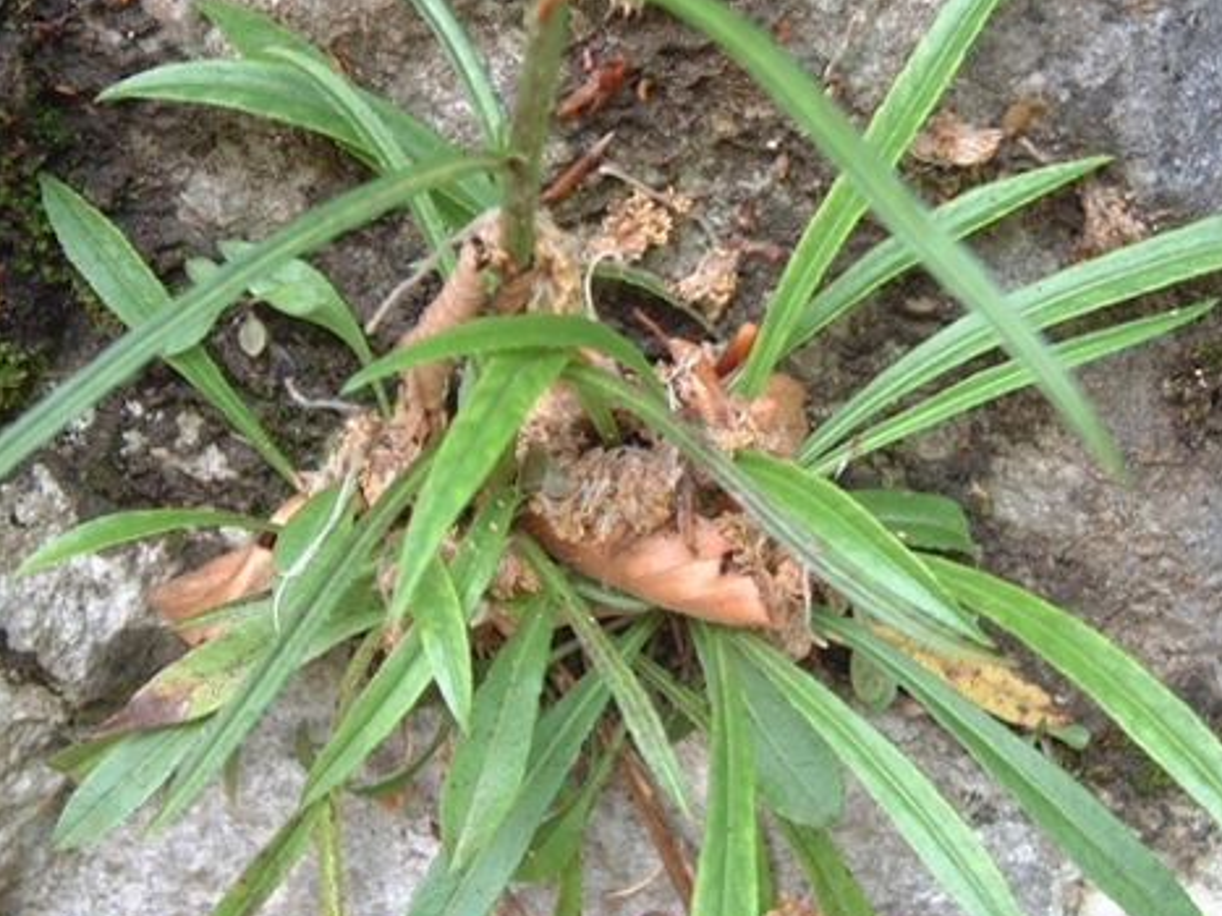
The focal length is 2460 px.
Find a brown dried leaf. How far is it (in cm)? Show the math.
Location: (668, 571)
Opposite edges: (524, 524), (762, 598)
Size in the image = sqrt((762 - 524)^2 + (598 - 524)^2) = 249 px
Real size ≈ 4.2 cm
Depth = focal length * real size / size in the image = 2460 * 4.2 / 249 = 41.5 cm
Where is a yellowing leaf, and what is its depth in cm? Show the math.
Location: (987, 684)
Opposite edges: (872, 626), (1068, 723)
Size in the image = sqrt((1068 - 872)^2 + (723 - 626)^2) = 219 px
Real size ≈ 4.1 cm
Depth = focal length * real size / size in the image = 2460 * 4.1 / 219 = 46.1 cm
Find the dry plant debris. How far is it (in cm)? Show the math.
Location: (956, 142)
Opposite edges: (914, 140), (1000, 145)
Size in the image = sqrt((1000 - 914)^2 + (145 - 140)^2) = 86 px
Real size ≈ 1.5 cm
Depth = focal length * real size / size in the image = 2460 * 1.5 / 86 = 42.9 cm
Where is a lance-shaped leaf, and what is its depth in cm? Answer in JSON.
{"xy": [1176, 755], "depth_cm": 39.5}
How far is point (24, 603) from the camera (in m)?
0.448
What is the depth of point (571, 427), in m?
0.418
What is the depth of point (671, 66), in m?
0.423
